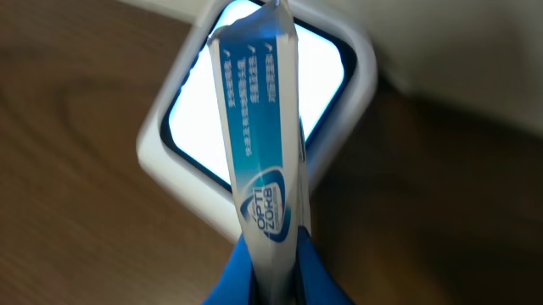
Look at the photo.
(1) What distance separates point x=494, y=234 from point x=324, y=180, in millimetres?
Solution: around 108 mm
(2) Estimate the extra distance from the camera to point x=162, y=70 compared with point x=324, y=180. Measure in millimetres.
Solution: around 37 mm
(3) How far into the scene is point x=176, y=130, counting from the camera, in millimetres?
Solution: around 133 mm
